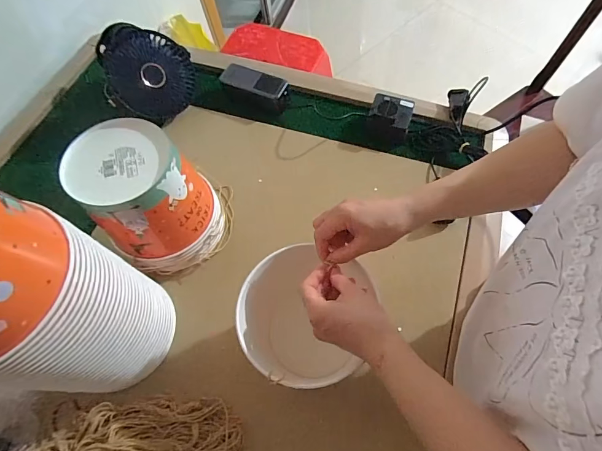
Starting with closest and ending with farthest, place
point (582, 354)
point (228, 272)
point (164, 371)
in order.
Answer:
point (582, 354)
point (164, 371)
point (228, 272)

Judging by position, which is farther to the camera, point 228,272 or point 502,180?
point 228,272

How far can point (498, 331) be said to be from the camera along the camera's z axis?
0.343 meters

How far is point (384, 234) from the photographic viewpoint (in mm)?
391

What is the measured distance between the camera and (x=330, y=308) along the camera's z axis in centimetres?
35.6

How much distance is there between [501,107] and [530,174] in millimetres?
937

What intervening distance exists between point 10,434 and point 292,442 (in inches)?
13.61

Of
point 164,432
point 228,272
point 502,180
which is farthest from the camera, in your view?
point 228,272

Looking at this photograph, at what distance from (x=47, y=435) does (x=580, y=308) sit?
0.619 metres

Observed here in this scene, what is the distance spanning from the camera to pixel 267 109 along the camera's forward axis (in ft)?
2.338

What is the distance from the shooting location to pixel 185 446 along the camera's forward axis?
45.4 cm

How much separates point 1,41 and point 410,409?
121.5cm

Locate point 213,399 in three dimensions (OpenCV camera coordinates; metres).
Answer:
(-0.114, 0.232, 0.490)

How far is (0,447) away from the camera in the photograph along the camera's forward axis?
0.471 m

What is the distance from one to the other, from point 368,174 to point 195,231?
1.027ft

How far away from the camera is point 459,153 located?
0.644 m

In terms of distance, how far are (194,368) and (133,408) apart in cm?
8.4

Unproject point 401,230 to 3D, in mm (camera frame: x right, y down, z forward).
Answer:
(112, 5, 388)

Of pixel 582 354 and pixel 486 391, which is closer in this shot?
pixel 582 354

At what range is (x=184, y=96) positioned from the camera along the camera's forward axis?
73.8 cm

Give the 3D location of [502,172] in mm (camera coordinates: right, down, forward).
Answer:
(217, -57, 368)

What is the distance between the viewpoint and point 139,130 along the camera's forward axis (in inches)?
19.40

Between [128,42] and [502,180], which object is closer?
[502,180]
